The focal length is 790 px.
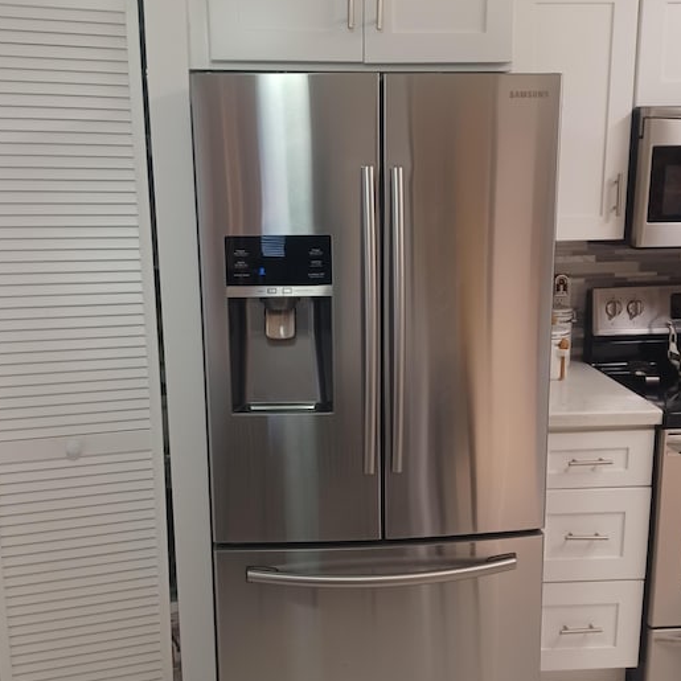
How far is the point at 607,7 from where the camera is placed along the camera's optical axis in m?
2.36

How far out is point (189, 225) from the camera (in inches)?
80.1

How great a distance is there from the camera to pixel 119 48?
78.0 inches

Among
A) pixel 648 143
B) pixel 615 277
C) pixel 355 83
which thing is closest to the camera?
pixel 355 83

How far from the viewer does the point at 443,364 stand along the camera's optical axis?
75.6 inches

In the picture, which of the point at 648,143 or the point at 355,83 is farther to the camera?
the point at 648,143

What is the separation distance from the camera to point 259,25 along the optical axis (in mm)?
1972

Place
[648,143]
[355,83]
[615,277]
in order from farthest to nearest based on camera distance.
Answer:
1. [615,277]
2. [648,143]
3. [355,83]

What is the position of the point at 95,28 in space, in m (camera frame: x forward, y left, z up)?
(1.96, 0.60, 0.76)

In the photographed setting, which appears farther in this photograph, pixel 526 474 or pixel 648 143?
pixel 648 143

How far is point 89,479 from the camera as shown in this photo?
6.90 feet

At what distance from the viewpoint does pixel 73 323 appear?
204 centimetres

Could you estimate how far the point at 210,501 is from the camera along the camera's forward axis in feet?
6.83

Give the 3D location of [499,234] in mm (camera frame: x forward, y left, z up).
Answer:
(1893, -379, 252)

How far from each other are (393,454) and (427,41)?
1.04 metres

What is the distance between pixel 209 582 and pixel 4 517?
0.57 meters

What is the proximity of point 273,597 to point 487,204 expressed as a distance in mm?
1110

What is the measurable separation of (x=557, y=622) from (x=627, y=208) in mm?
1294

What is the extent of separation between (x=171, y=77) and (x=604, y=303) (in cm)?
163

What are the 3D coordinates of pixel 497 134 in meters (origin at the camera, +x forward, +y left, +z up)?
(1.86, -0.37, 0.48)

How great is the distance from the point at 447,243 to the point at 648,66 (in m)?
1.04

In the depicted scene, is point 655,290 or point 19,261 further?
point 655,290

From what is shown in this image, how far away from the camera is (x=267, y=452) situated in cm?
193
